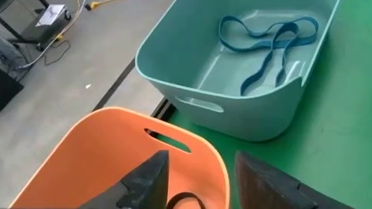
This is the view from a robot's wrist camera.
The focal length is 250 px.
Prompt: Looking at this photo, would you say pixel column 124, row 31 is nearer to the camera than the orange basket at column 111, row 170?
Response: Nope

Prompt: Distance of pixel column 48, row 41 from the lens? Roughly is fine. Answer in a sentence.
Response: Its depth is about 103 inches.

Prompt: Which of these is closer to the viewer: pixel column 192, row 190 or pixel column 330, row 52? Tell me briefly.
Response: Closer: pixel column 192, row 190

